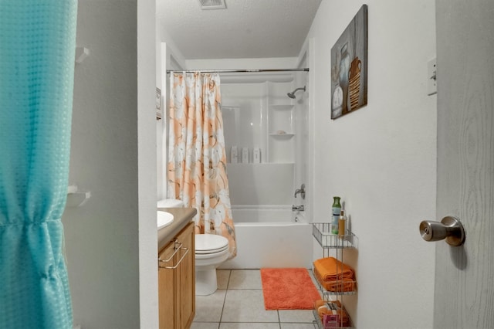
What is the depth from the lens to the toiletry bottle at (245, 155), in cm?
360.5
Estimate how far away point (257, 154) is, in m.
3.608
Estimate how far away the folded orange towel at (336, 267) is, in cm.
153.4
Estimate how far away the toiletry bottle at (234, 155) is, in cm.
360.0
